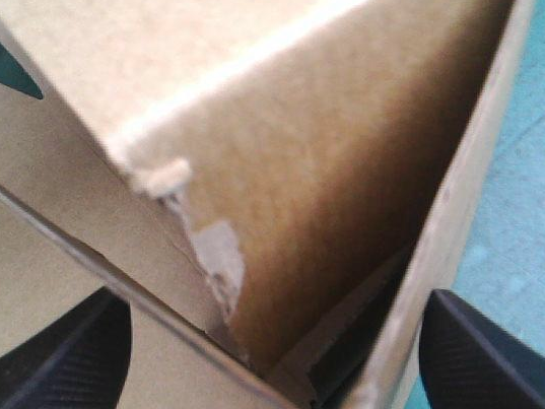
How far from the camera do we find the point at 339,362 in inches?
9.29

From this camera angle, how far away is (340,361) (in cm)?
23.6

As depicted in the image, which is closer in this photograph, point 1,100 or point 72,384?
point 72,384

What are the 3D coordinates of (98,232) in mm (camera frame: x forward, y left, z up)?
(295, 102, -17)

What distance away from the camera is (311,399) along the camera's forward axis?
0.765ft

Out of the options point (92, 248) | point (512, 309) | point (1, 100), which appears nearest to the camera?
point (512, 309)

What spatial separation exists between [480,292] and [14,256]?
260 millimetres

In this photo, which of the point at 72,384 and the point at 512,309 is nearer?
the point at 72,384

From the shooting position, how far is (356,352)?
236 millimetres

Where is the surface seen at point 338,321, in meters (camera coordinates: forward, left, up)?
(0.242, -0.031, -0.056)

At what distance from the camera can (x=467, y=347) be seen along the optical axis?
9.8 centimetres

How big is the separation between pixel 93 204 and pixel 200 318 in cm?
10.1

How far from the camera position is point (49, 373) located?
82 millimetres

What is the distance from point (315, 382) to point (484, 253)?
0.103 meters

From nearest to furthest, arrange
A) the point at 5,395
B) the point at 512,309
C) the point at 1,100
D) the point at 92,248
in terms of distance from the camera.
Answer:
the point at 5,395 < the point at 512,309 < the point at 92,248 < the point at 1,100

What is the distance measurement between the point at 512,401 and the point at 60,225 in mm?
277

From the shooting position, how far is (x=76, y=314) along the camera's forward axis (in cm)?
10.2

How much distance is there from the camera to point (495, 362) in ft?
0.288

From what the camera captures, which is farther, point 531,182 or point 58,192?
point 58,192

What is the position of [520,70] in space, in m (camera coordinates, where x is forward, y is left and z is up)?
(0.285, -0.140, 0.076)

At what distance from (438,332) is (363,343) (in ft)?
0.435

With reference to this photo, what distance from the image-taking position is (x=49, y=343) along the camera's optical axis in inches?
3.58

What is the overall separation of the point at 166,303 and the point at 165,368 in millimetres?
33
